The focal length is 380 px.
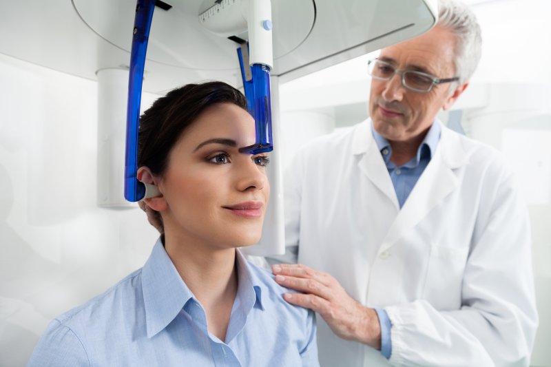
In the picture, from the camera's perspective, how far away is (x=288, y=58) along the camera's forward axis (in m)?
0.66

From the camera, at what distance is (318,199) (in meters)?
1.09

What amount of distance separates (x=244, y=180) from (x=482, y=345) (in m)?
0.71

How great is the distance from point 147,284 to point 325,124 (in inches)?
39.3

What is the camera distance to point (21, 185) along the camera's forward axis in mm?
521

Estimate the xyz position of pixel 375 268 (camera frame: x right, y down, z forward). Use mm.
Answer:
(250, 213, 955)

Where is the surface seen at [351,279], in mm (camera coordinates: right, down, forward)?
(195, 245, 972)

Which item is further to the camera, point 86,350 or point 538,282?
point 538,282

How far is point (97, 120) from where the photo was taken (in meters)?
0.60

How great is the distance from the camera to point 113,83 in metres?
0.60

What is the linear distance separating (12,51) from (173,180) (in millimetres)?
276

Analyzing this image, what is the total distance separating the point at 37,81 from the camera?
54cm

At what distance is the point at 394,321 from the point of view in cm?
86

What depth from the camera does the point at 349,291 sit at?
0.97 meters

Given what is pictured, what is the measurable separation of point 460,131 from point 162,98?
3.48 ft

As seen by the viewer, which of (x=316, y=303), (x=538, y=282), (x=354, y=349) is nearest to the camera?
(x=316, y=303)

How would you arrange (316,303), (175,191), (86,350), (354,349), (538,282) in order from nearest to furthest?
(86,350)
(175,191)
(316,303)
(354,349)
(538,282)

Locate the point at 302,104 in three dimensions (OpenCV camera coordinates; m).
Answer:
(0.10, -0.29, 1.41)

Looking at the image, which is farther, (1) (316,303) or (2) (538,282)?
(2) (538,282)

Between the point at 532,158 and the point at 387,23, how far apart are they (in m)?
0.88

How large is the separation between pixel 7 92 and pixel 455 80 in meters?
0.98

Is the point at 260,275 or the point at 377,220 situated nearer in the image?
the point at 260,275

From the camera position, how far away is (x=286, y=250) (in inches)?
43.9
